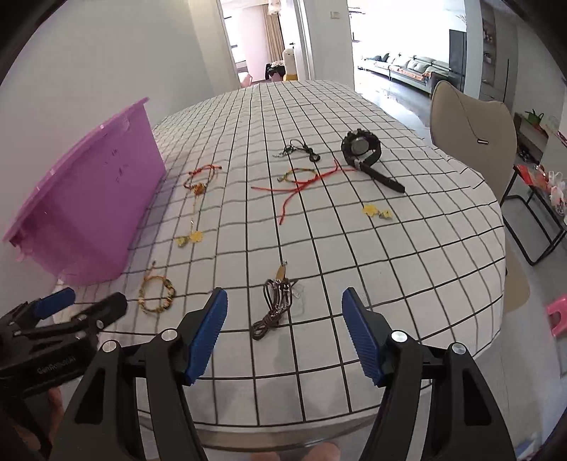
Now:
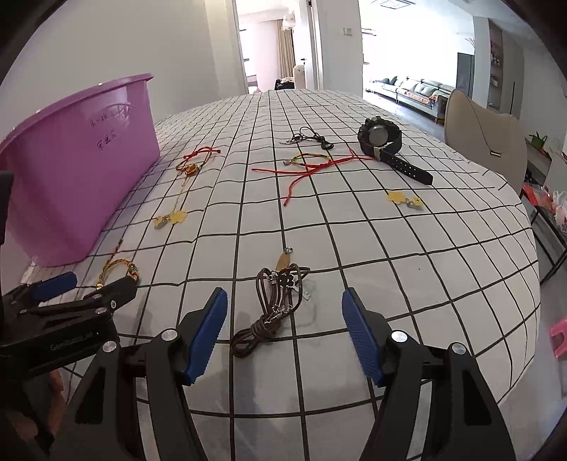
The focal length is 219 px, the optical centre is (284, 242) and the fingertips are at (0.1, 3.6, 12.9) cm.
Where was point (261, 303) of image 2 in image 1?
[267, 303]
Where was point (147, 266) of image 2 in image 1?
[179, 280]
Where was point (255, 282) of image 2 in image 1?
[262, 288]
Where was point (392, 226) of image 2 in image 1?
[364, 237]
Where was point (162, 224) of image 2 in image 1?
[184, 243]
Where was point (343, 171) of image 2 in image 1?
[328, 185]
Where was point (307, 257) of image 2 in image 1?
[298, 266]
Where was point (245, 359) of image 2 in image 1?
[260, 340]
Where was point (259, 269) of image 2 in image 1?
[265, 279]
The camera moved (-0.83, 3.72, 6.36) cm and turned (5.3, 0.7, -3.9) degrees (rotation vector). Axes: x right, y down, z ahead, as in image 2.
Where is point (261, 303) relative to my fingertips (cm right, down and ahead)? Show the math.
Same point in image 1: (267, 303)
Lens distortion: small
Corrected for the turn = (267, 303) rotated by (-5.3, -0.7, 3.9) degrees = (259, 324)
Disparity in y = 324 − 303 = 21 px
Pixels from centre = 324 − 242 = 82 px
Depth = (focal length × move down − pixels from centre × move ahead) / disparity = (219 × 3.72 − 82 × 6.36) / 21 = (814.68 − 521.52) / 21 = 293.16 / 21 = 14.0 cm
Right of the camera = (x − centre x) × depth / focal length = (261 − 284) × 14.0 / 219 = -1.5 cm
Down from the camera = (y − centre y) × depth / focal length = (303 − 242) × 14.0 / 219 = 3.9 cm
From the fingertips = (right, down, depth) − fingertips = (-1.5, 3.9, 14.0) − (0.1, 3.6, 12.9) = (-1.6, 0.3, 1.1) cm
Would the fingertips close on that exact spot? maybe
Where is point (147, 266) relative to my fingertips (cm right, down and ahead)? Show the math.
Same point in image 1: (179, 280)
Lens distortion: large, but it has little effect on this depth
Corrected for the turn = (179, 280) rotated by (-5.3, -0.7, 3.9) degrees = (171, 294)
Disparity in y = 294 − 266 = 28 px
Pixels from centre = 294 − 242 = 52 px
Depth = (focal length × move down − pixels from centre × move ahead) / disparity = (219 × 3.72 − 52 × 6.36) / 28 = (814.68 − 330.72) / 28 = 483.96 / 28 = 17.3 cm
Right of the camera ≈ -12.7 cm
Down from the camera ≈ 2.2 cm
From the fingertips = (right, down, depth) − fingertips = (-12.7, 2.2, 17.3) − (0.1, 3.6, 12.9) = (-12.8, -1.4, 4.4) cm
Would the fingertips close on that exact spot? no
